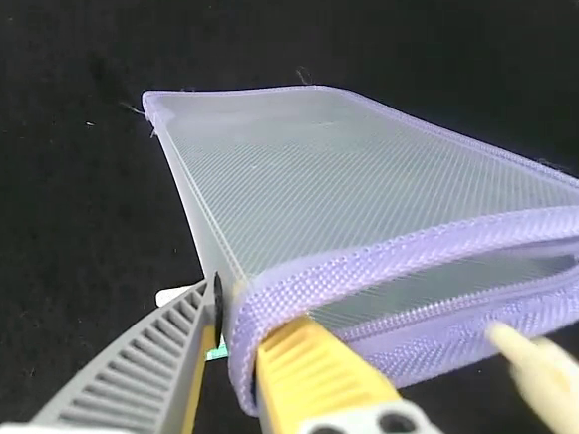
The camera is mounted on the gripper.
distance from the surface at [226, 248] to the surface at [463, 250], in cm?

approx. 6.9 cm

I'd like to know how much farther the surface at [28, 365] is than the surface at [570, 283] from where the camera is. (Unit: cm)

approx. 11.7 cm

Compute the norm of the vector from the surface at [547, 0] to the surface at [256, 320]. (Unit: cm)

approx. 35.1 cm

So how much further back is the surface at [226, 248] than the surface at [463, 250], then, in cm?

approx. 2.3 cm

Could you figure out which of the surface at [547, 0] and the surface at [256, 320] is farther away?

the surface at [547, 0]

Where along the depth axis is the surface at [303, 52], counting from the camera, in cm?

approx. 29.0 cm

